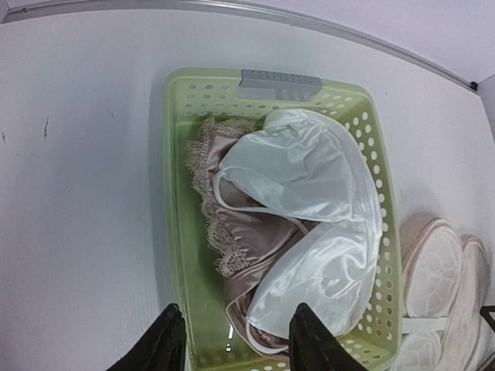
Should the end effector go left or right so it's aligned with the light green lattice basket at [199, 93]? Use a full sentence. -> For alignment with the light green lattice basket at [199, 93], the direction of travel is left.
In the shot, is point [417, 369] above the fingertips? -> No.
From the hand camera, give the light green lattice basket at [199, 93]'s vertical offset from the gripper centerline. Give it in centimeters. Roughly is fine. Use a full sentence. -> Looking through the wrist camera, the vertical separation between the gripper's forward line and the light green lattice basket at [199, 93] is 6 centimeters up.
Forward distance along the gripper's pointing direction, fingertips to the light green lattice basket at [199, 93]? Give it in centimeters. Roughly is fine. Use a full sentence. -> For the fingertips to be even with the light green lattice basket at [199, 93], the arm must advance 17 centimeters.
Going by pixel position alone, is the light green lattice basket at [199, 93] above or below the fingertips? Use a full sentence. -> In the image, the light green lattice basket at [199, 93] is above the fingertips.
